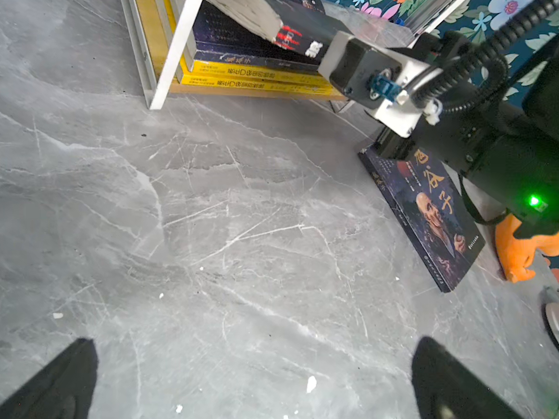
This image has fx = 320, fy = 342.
Question: Would turning the camera right swing it away from or toward the white post seen at (x=193, y=4)?
Answer: away from

Question: Is the gripper's left side, from the camera's view, the side facing the white post seen at (x=193, y=4)?
Answer: yes

